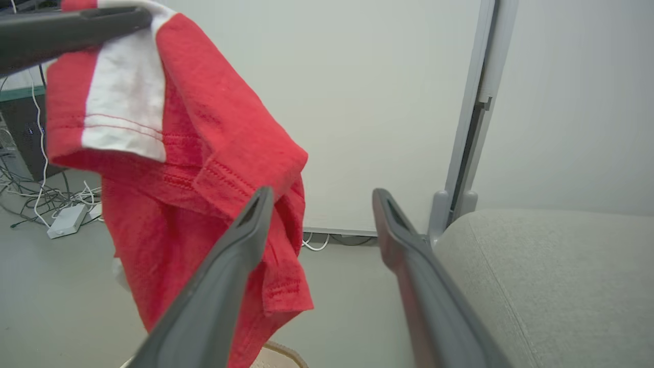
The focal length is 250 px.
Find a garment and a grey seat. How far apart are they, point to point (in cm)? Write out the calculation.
Garment: at (162, 123), depth ≈ 13.8 cm
Grey seat: at (550, 269), depth ≈ 29.6 cm
Gap across the image ≈ 39.3 cm
Depth gap = 29.6 - 13.8 = 15.8 cm
Distance = √(gap across the image² + depth gap²) = √(39.3² + 15.8²) = 42.4 cm
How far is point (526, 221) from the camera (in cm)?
39.5
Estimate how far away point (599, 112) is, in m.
0.576
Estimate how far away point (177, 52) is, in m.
0.128
